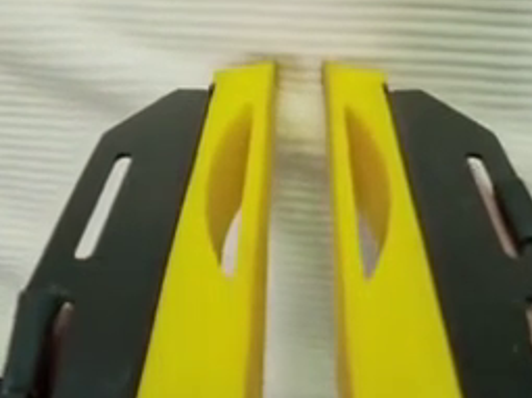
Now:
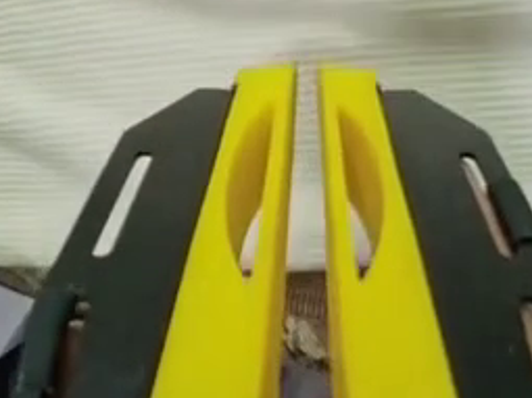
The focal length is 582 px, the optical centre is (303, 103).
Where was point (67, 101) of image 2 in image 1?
[19, 212]
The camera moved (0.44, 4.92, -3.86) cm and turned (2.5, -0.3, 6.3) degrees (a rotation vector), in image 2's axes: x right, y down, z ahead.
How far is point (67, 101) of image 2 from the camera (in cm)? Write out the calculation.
Match in image 1: (19, 212)
Lens distortion: too large to triangulate
Depth ≈ 19.7 cm
